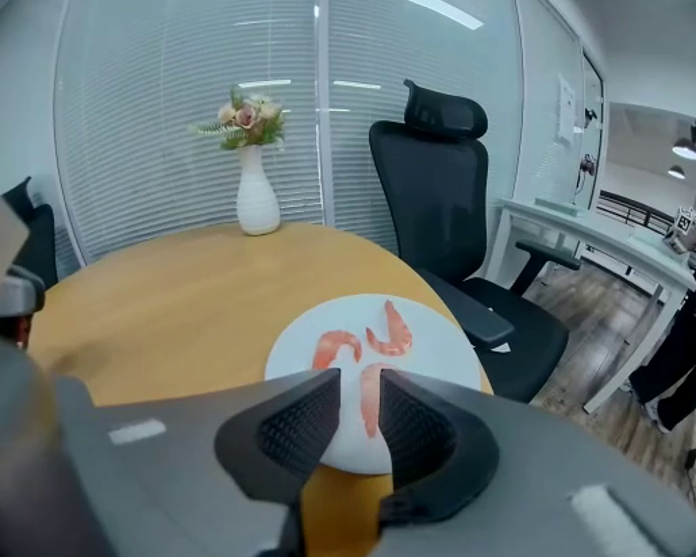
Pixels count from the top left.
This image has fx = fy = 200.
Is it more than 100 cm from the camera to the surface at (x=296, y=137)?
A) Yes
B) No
B
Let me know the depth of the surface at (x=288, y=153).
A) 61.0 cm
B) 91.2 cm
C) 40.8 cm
A
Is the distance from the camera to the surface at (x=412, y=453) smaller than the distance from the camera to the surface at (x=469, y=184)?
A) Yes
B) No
A
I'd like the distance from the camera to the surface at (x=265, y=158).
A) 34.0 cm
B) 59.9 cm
B
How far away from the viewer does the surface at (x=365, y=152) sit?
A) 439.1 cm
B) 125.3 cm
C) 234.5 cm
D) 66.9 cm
D
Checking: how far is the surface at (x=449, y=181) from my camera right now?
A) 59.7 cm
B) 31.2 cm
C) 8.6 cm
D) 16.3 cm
A
